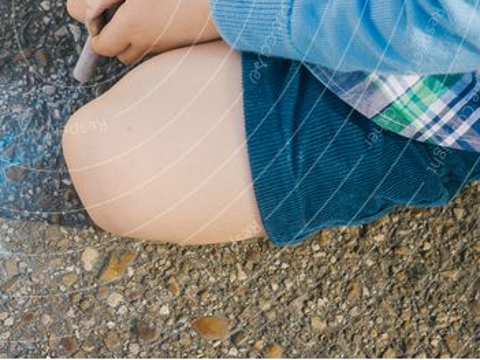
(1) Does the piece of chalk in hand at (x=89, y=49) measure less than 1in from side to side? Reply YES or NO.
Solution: YES
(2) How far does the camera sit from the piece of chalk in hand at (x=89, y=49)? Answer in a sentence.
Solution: The piece of chalk in hand at (x=89, y=49) is at a depth of 31.6in.
